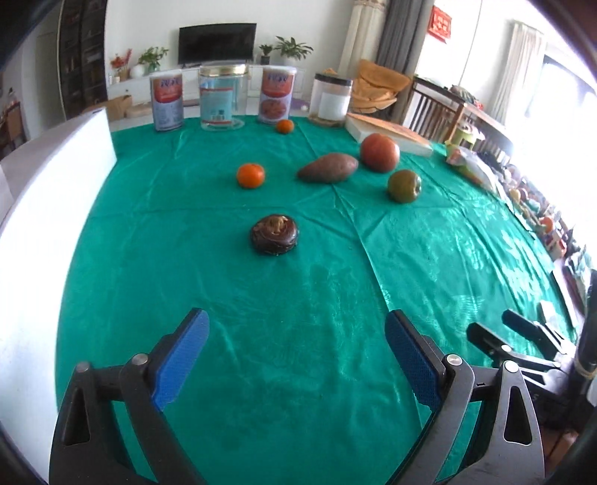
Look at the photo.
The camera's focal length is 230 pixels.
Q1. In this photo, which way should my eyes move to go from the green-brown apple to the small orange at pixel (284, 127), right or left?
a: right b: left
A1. b

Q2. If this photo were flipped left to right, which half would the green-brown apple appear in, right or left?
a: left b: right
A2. a

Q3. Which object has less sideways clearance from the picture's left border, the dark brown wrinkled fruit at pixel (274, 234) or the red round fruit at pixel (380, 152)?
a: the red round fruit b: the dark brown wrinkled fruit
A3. b

